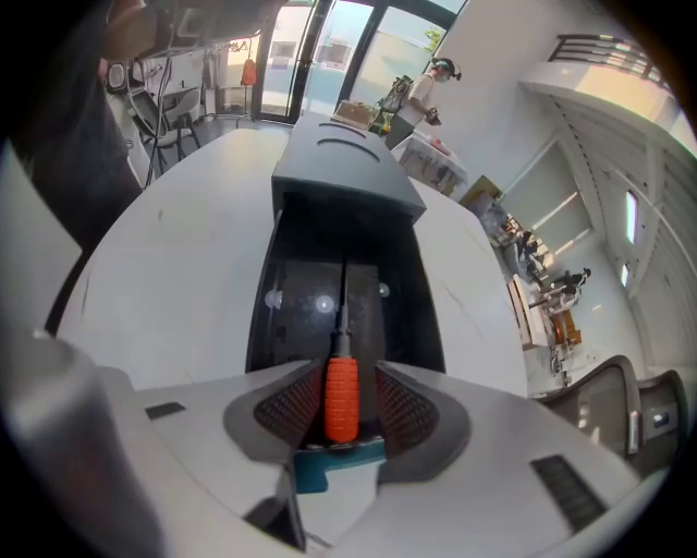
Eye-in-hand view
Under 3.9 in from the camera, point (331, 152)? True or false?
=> False
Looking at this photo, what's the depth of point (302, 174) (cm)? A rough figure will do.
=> 13 cm
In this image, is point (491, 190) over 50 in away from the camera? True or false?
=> True
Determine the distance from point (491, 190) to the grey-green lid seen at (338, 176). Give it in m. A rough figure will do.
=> 3.93 m
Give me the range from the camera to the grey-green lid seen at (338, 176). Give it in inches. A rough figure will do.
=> 6 in
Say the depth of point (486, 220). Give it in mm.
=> 2540 mm
